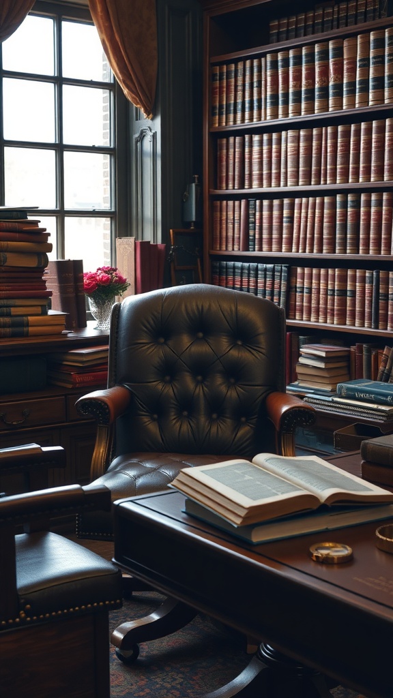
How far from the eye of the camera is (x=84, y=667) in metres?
1.74

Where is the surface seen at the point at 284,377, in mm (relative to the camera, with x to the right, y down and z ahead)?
(313, 103, 2826)

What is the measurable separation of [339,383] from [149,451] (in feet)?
3.14

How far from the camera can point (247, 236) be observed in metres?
3.81

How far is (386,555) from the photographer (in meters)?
1.36

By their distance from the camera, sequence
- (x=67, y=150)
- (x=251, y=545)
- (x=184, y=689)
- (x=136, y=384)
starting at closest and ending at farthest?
(x=251, y=545), (x=184, y=689), (x=136, y=384), (x=67, y=150)

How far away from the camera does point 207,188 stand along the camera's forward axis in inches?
155

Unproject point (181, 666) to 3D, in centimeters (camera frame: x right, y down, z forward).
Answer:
(-4, 89, 221)

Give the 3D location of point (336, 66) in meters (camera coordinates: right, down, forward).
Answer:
(0.59, -1.19, 3.35)

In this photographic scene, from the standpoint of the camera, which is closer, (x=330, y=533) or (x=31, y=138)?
(x=330, y=533)

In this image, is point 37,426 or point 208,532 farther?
point 37,426

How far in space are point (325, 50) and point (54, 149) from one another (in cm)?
136

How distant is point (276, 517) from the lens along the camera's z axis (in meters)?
1.40

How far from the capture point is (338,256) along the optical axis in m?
3.41

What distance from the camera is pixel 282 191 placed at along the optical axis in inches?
143

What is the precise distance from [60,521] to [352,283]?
160 cm

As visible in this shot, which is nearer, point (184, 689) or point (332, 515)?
point (332, 515)

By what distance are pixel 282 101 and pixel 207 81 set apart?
47 centimetres

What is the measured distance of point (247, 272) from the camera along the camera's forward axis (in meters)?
3.83

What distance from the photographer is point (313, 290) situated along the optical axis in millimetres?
3566

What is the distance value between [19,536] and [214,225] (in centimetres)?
235

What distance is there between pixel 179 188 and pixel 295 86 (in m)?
0.81

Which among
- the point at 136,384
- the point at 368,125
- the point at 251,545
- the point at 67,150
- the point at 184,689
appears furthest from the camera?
the point at 67,150
